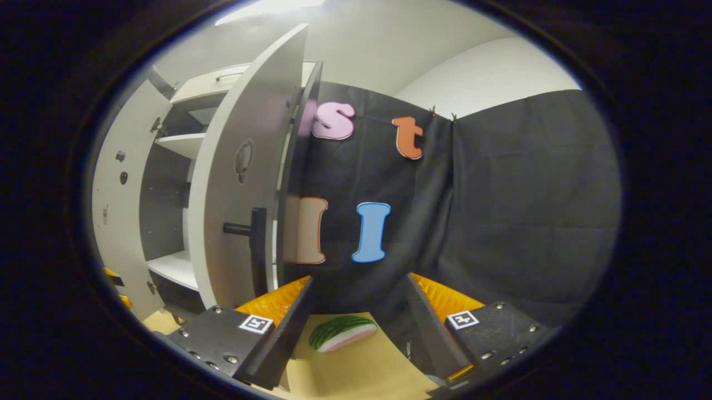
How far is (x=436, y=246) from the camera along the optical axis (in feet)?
2.870

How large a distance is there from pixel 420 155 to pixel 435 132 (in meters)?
0.230

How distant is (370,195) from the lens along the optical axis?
0.786 metres

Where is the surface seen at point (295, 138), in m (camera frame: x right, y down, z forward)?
(-0.128, -0.156, 0.335)

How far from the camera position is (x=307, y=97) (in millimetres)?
345

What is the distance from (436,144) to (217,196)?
1.048 metres

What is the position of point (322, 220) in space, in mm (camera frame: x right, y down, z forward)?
(-141, 78, 730)

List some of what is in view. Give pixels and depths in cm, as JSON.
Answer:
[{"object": "toy watermelon slice", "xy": [342, 331], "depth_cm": 50.0}]

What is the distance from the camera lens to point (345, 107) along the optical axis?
738 mm

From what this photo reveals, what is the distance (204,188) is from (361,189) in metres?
0.698

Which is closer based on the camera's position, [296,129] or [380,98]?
[296,129]

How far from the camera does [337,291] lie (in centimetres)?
76.1

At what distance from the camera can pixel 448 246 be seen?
2.811 ft

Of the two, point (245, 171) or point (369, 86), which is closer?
point (245, 171)

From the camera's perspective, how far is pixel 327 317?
0.742m

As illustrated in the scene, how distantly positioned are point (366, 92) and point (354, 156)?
45.7 centimetres

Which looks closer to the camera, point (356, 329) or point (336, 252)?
point (356, 329)

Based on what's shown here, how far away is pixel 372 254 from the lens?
79.8cm
